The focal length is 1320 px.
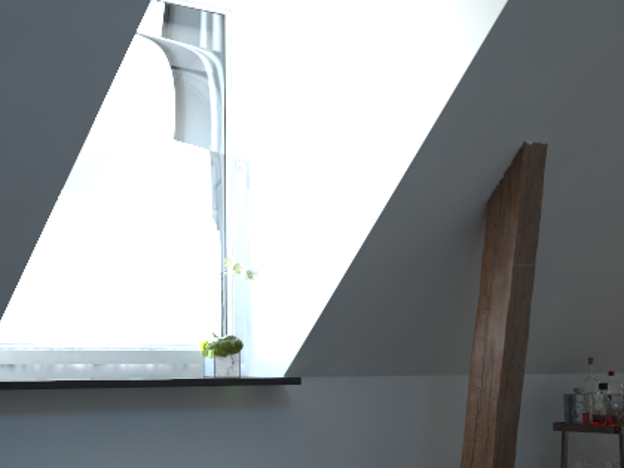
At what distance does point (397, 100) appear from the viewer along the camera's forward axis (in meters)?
4.97

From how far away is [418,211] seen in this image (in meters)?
5.13

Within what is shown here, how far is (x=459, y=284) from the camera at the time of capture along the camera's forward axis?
563cm

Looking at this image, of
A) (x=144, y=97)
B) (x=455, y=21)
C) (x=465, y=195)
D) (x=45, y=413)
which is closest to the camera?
(x=45, y=413)

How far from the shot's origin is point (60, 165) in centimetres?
391

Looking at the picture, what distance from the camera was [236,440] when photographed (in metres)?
5.11

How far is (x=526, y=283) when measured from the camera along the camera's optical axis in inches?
209

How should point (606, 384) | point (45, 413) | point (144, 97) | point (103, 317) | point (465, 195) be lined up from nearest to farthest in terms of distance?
point (45, 413) < point (465, 195) < point (606, 384) < point (144, 97) < point (103, 317)

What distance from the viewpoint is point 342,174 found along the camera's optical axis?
16.9ft

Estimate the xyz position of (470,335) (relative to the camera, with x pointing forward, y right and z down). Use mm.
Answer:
(5937, 683, 441)

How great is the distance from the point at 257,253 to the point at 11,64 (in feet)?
6.71

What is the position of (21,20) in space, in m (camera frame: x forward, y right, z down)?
(3.50, -0.79, -0.58)

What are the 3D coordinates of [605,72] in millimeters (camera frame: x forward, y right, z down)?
(5263, 1121, -628)

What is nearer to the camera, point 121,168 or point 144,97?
point 144,97

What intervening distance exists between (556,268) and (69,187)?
1558cm

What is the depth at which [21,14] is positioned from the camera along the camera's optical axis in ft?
11.5

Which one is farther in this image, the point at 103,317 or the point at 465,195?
the point at 103,317

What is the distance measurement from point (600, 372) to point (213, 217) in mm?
15140

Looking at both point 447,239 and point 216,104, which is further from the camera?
point 216,104

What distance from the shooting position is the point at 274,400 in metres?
5.27

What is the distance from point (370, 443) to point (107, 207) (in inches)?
622

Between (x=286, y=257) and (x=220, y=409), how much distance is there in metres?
0.68

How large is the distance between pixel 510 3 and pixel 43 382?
207 cm
